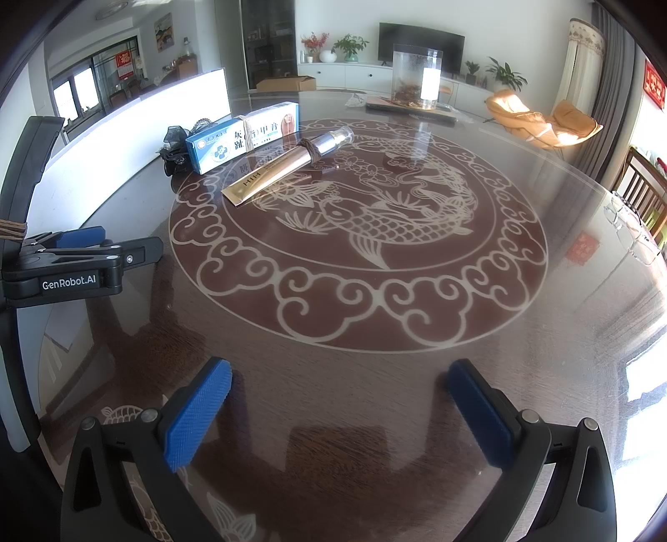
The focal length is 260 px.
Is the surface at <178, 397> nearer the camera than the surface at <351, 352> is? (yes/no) yes
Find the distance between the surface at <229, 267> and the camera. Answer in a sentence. The range from the camera to the surface at <229, 267> is 15.2 cm.
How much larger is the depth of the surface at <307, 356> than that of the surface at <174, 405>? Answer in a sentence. Measured from the camera, the surface at <307, 356> sits behind the surface at <174, 405> by 5.2 cm.
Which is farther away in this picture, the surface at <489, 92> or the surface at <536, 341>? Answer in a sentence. Between the surface at <489, 92> and the surface at <536, 341>, the greater distance from the camera belongs to the surface at <489, 92>.
